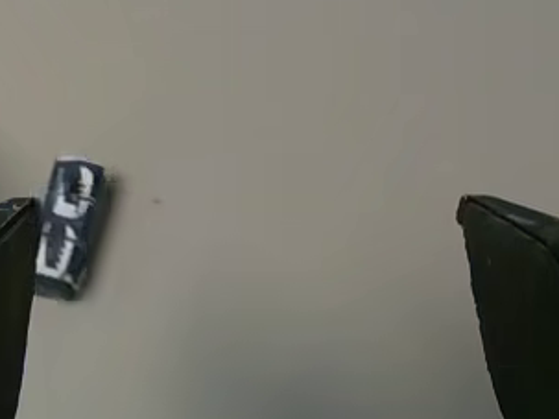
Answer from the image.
Pixel [290, 135] sits 25 centimetres from the camera.
The z-distance from the camera to pixel [530, 390] is 10 centimetres.
The scene depth at pixel [314, 34] is 27 centimetres.
Of the two, pixel [436, 205] and pixel [521, 237], the one nearest the camera is pixel [521, 237].
Looking through the camera, pixel [375, 191] is about 25 centimetres away.
Looking through the camera, pixel [434, 15] is about 28 centimetres away.
Going straight from pixel [434, 15] to pixel [530, 390] covers 20 centimetres.
